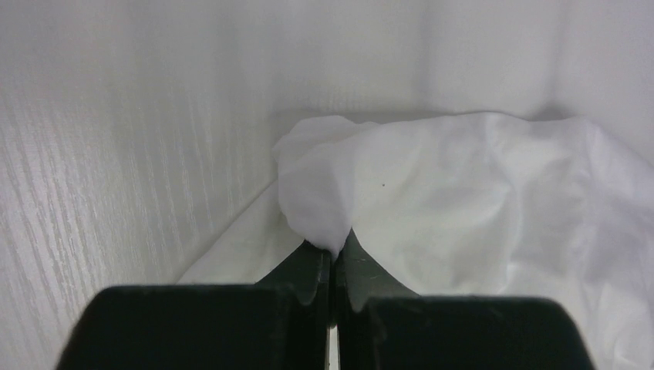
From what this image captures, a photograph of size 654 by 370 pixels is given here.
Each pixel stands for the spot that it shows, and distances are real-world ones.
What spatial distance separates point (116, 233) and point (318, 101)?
102mm

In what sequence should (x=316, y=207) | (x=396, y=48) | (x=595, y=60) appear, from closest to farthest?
(x=316, y=207), (x=396, y=48), (x=595, y=60)

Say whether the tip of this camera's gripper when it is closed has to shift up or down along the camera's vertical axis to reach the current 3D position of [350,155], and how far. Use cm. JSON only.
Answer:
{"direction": "up", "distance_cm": 3.3}

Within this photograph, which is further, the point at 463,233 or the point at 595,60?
the point at 595,60

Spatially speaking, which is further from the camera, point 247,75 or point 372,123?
point 372,123

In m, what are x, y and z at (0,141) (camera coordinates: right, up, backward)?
(-0.117, 0.015, -0.116)

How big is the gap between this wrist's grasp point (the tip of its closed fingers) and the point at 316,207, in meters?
0.020

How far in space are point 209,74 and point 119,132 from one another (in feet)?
0.135

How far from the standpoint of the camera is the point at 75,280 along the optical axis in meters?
0.136

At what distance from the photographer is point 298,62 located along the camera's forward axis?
14.4cm

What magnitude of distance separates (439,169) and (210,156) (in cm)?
11.3

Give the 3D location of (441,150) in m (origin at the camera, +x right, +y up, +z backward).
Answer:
(0.057, 0.018, -0.174)

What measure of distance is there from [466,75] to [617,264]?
6.97 inches

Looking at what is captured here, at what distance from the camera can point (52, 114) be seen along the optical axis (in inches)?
4.69

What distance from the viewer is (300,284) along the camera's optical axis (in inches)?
3.11

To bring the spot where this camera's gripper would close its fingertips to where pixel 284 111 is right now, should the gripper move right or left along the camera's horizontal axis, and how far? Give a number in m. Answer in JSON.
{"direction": "left", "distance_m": 0.021}

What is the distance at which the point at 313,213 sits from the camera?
13.2cm

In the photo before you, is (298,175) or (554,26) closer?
(298,175)

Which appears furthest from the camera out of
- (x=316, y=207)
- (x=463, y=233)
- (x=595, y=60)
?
(x=595, y=60)

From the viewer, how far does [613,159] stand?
0.220 m

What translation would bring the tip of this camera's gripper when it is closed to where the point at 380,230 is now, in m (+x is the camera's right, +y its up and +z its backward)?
(0.024, -0.003, -0.018)

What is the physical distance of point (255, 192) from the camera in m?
0.152

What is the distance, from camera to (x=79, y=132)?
12.3cm

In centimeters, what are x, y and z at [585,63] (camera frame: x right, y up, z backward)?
(15.5, 7.5, -20.2)

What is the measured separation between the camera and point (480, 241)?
7.34 inches

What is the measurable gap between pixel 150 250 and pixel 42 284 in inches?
1.60

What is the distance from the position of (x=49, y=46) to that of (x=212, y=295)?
5.18 inches
